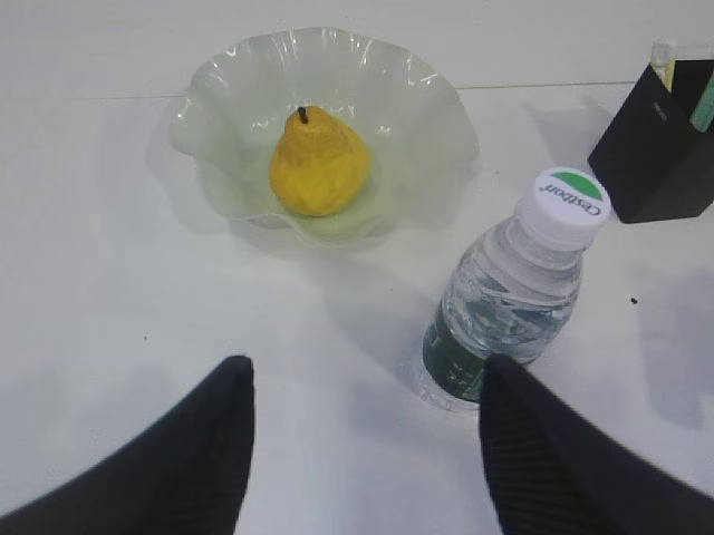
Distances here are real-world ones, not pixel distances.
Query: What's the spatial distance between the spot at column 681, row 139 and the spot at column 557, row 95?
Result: 17.2 cm
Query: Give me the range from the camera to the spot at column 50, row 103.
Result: 45.7 cm
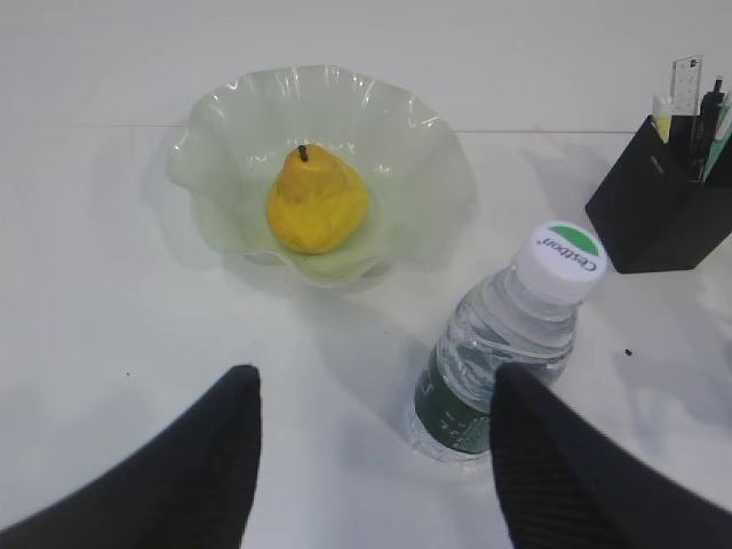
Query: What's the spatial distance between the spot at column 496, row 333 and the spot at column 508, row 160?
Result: 30.7 cm
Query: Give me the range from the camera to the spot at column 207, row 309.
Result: 37.9 cm
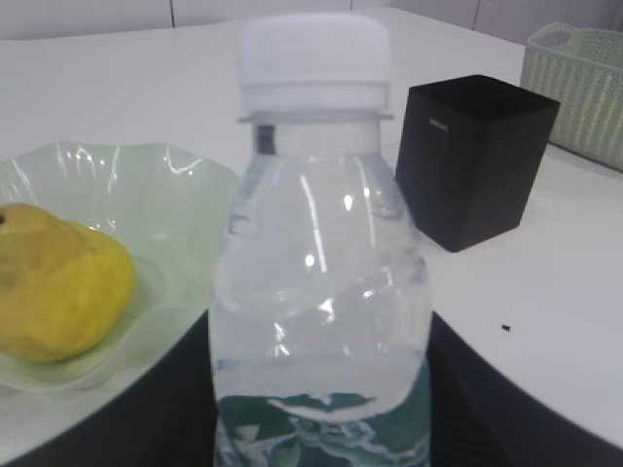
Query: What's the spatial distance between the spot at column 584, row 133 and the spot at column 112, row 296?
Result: 44.1 cm
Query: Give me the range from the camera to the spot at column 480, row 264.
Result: 33.4 cm
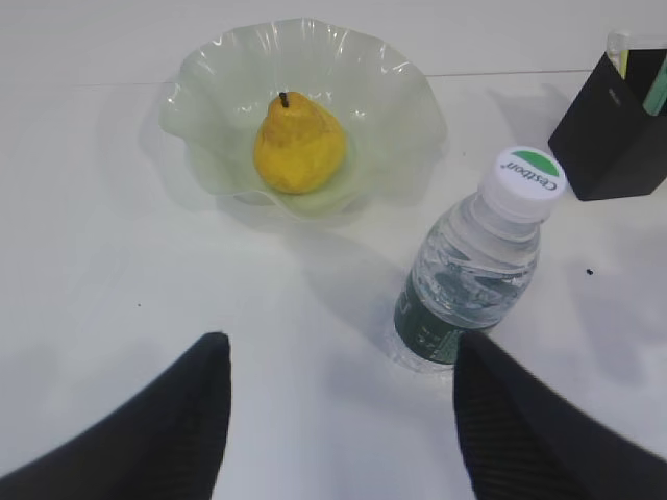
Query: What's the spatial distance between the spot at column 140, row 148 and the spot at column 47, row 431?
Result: 22.8 cm
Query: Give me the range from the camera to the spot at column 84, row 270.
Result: 36.6 cm
